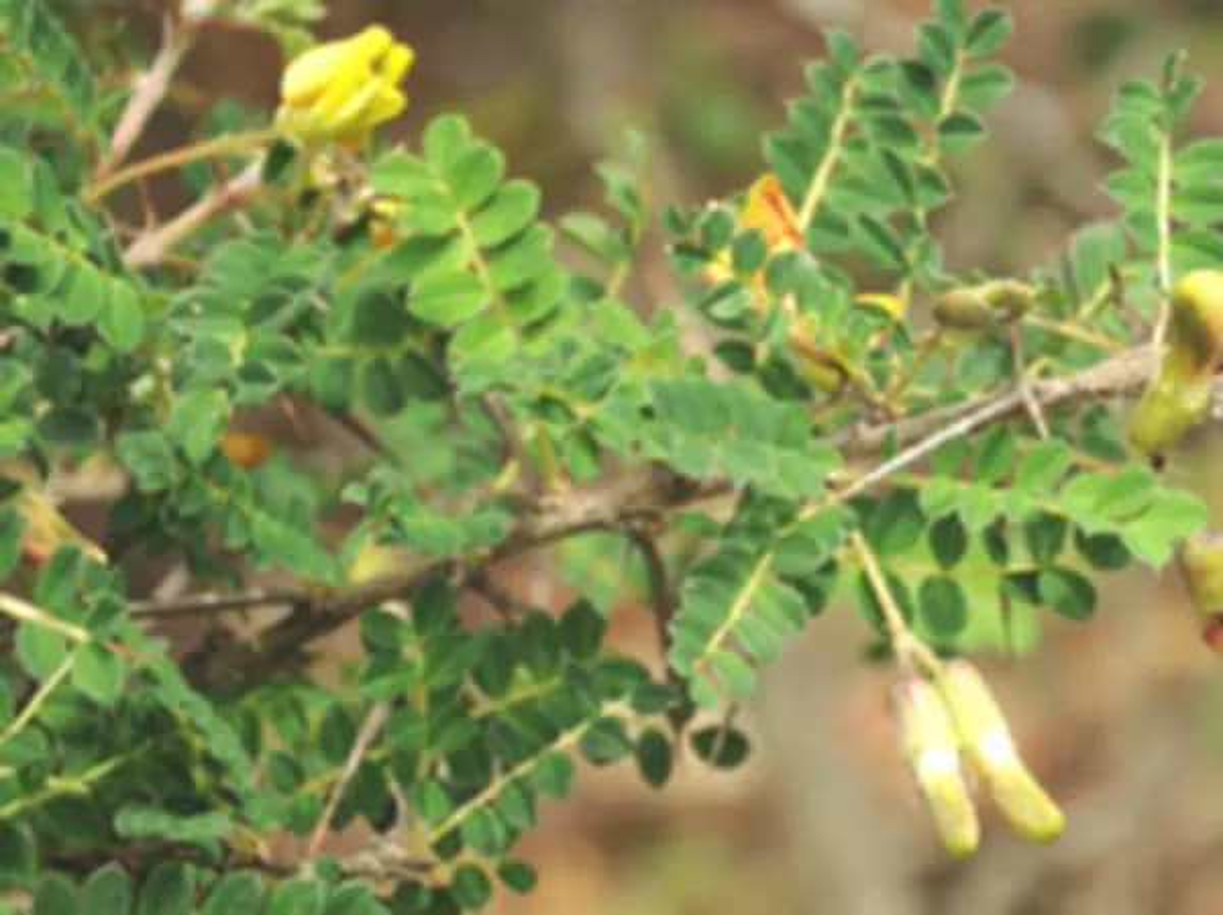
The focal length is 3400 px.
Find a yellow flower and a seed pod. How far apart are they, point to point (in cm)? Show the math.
Yellow flower: at (345, 88), depth ≈ 48.8 cm
Seed pod: at (936, 765), depth ≈ 45.6 cm
Difference across the image ≈ 12.5 cm
Depth difference = 48.8 − 45.6 = 3.2 cm
Distance = √(difference across the image² + depth difference²) = √(12.5² + 3.2²) = 12.9 cm
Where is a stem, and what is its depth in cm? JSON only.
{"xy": [1164, 243], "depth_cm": 47.8}
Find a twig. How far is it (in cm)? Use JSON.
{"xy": [636, 510], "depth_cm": 47.6}
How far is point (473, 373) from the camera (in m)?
0.462
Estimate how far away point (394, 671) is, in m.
0.478
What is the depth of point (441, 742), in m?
0.480
